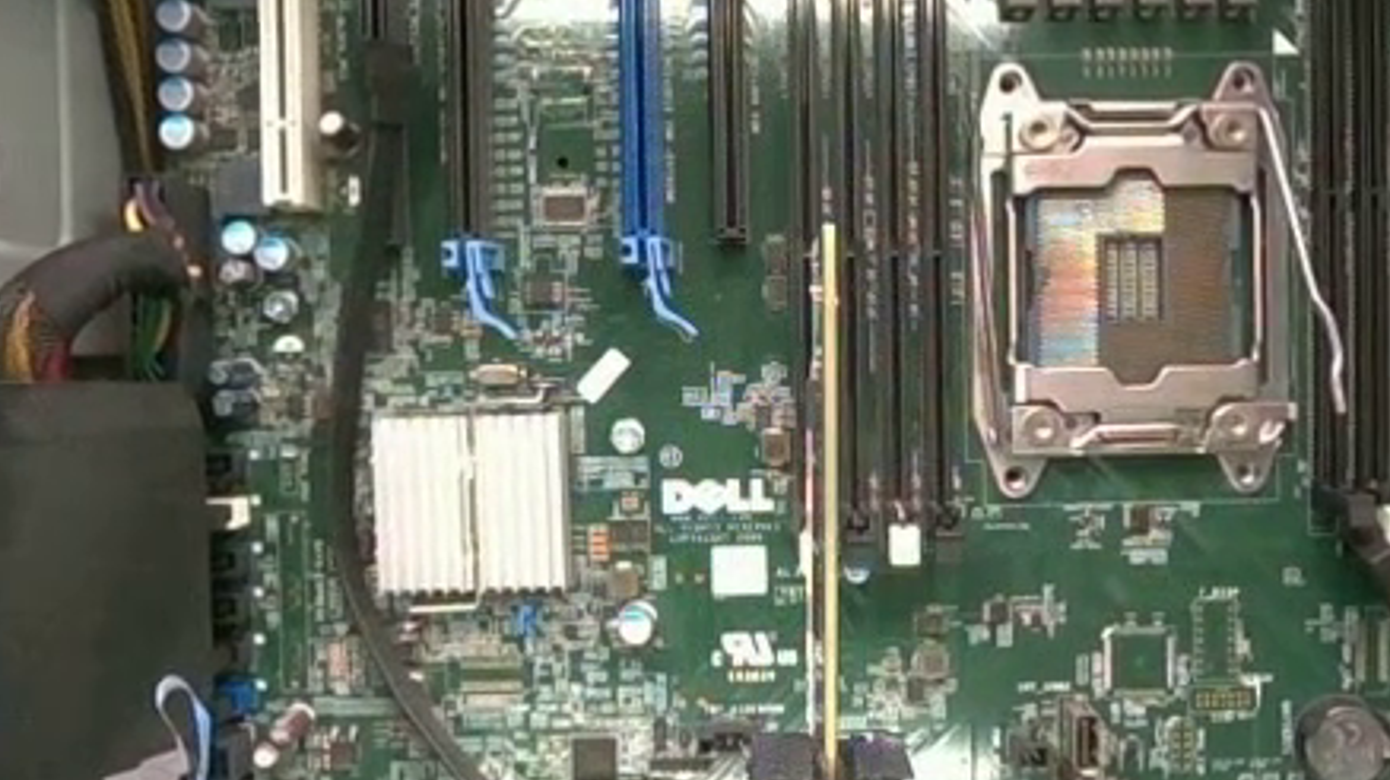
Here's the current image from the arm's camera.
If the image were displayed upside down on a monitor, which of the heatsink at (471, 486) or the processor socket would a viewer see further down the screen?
the processor socket
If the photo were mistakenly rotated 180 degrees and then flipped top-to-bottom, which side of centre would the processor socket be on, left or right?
left
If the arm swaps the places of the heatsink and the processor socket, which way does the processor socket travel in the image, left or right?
left
